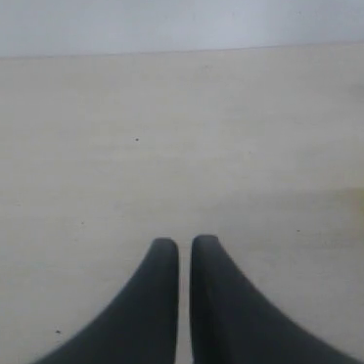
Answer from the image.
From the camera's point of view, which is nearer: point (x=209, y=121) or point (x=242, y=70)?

point (x=209, y=121)

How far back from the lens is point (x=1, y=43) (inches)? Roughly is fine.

~25 in

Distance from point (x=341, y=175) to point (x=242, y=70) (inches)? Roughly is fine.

~10 in

